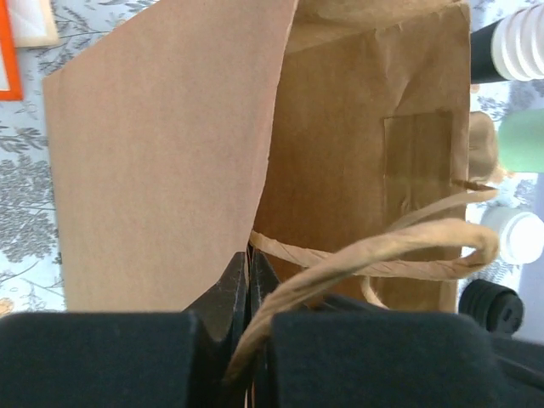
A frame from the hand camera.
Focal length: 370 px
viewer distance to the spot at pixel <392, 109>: 22.5 cm
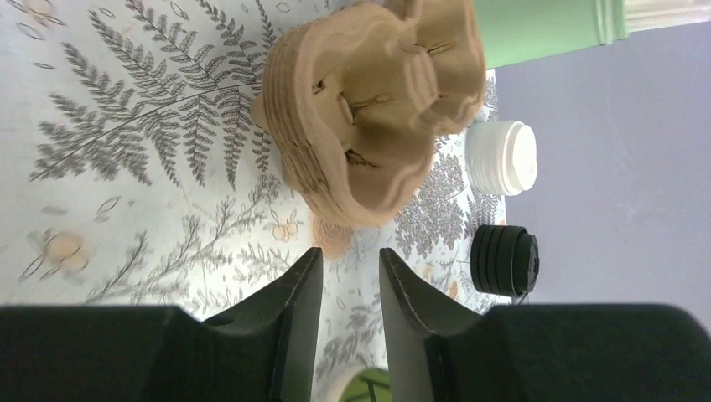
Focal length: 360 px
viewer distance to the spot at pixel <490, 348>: 3.6 cm
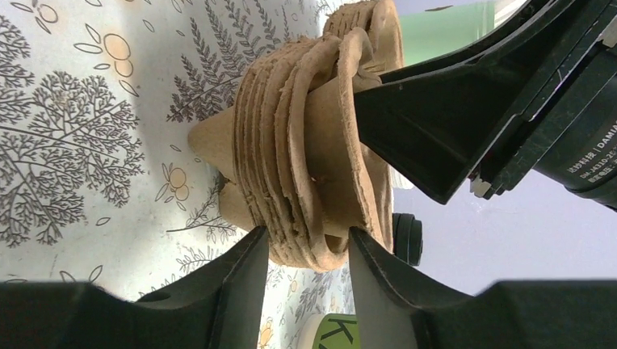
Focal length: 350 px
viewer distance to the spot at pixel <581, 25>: 12.3 cm
